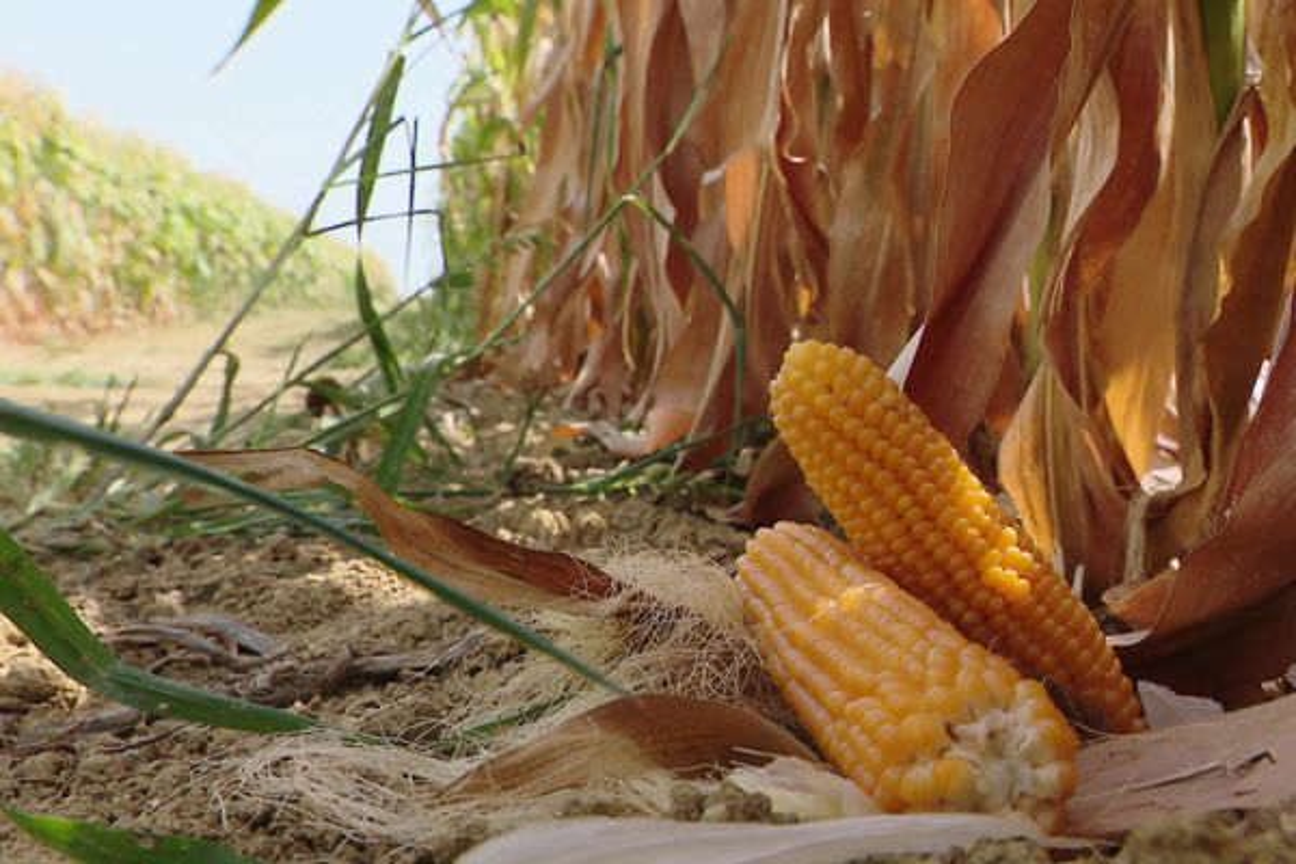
the green leaf located at (376, 139) longest visible dimension:
83 mm
the yellow corn cob located at (938, 528) longest visible dimension:
166 mm
the yellow corn cob located at (938, 528) width (real):
42 mm
the green leaf located at (376, 139) grasp width:
9 mm
line length the yellow corn cob located at (938, 528) to the green leaf located at (376, 139):
385 mm
more distant: the green leaf located at (376, 139) or the yellow corn cob located at (938, 528):
The green leaf
